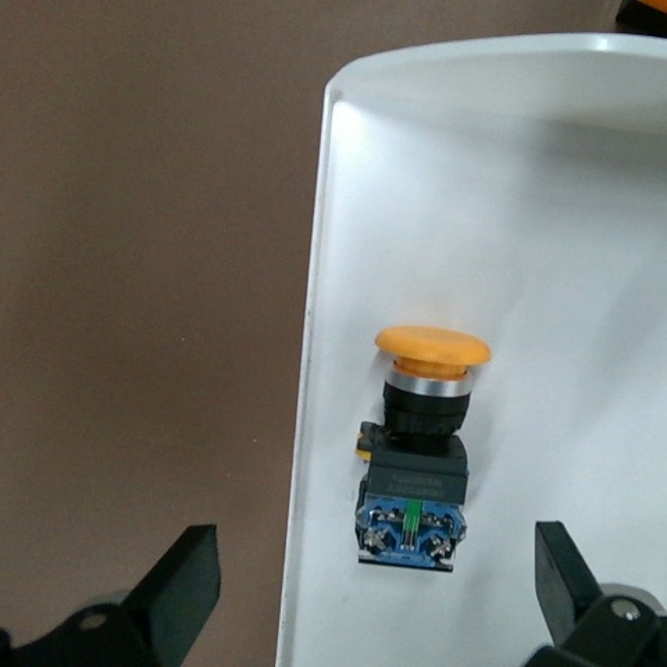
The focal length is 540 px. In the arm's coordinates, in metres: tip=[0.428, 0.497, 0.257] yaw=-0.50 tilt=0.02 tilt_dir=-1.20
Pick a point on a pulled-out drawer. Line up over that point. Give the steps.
Pulled-out drawer: pixel (617, 181)
Going straight down, the gripper lands at: (377, 519)
Offset right in the image ≈ 0.090 m
Offset up in the image ≈ 0.109 m
Image right, in the arm's axes = (cos(yaw), sin(yaw)) = (cos(-0.50), sin(-0.50)) = (0.878, -0.479)
Image up, in the arm's axes = (-sin(yaw), cos(yaw)) = (0.479, 0.878)
Move = offset right × image right + offset up × image up = 0.090 × (0.878, -0.479) + 0.109 × (0.479, 0.878) = (0.131, 0.053) m
Goal = tip + move = (0.428, 0.497) + (0.131, 0.053) = (0.559, 0.550) m
Length of the move = √(0.131² + 0.053²) = 0.141 m
Lined up to begin with (within 0.02 m)? 0.141 ≥ 0.02, so no
